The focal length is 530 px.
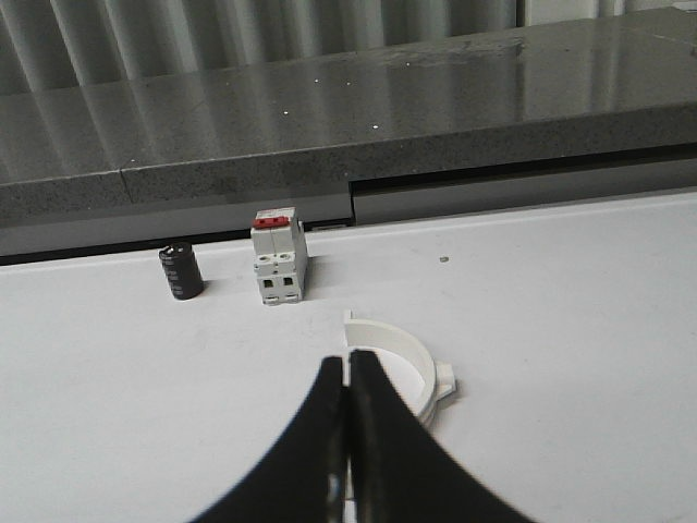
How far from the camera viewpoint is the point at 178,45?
1.078 meters

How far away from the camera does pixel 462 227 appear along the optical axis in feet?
1.809

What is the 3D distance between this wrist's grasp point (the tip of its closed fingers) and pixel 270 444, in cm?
24.2

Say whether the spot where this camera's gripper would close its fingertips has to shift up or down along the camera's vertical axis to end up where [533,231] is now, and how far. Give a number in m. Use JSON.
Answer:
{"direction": "up", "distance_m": 0.049}

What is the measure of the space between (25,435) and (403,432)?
38.1 centimetres

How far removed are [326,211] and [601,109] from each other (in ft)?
0.950

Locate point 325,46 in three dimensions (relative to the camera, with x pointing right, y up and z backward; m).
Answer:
(-0.039, 0.403, -1.073)

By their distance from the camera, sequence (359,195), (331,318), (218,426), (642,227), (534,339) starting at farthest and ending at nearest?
(359,195) > (642,227) > (331,318) > (534,339) > (218,426)

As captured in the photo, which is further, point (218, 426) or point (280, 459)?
point (218, 426)

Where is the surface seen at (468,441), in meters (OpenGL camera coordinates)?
(0.072, -0.113, -0.315)

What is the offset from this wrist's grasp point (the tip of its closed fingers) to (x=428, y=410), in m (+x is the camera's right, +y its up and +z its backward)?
(0.048, -0.066, -0.211)

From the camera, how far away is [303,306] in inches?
18.26

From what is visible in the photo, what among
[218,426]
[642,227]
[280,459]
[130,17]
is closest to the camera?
[280,459]

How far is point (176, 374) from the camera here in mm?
406

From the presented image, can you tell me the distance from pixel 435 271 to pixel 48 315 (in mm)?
363

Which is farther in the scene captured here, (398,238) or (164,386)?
(398,238)

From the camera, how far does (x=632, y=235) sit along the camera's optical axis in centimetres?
49.3

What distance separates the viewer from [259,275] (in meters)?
0.458

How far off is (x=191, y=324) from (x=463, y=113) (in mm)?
349

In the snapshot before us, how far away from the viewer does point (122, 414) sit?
0.376m

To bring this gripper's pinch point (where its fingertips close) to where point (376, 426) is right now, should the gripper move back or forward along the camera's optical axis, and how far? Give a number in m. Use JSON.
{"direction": "back", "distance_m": 0.033}

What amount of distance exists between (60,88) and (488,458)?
1.162m

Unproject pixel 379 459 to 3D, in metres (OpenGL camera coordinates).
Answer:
(0.005, -0.029, -0.075)

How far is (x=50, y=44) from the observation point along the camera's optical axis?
1099 mm

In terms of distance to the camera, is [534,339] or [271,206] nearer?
[534,339]

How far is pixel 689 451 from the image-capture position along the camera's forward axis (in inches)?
11.43

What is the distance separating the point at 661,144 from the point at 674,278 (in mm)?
160
